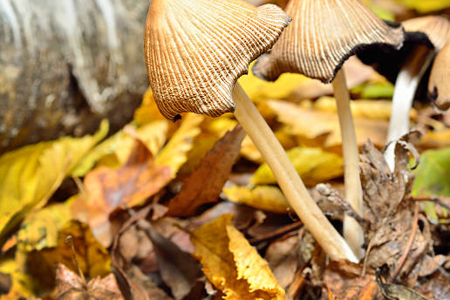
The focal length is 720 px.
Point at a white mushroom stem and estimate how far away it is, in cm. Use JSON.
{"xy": [350, 165], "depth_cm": 24.1}
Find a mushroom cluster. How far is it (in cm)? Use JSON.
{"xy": [315, 51], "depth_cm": 22.0}
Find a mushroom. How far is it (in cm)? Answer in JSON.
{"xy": [325, 57], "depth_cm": 21.9}
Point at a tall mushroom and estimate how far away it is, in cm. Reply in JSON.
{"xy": [213, 71], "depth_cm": 19.6}
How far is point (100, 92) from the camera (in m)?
0.336
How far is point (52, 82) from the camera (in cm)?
31.1
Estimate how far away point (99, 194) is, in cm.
27.8
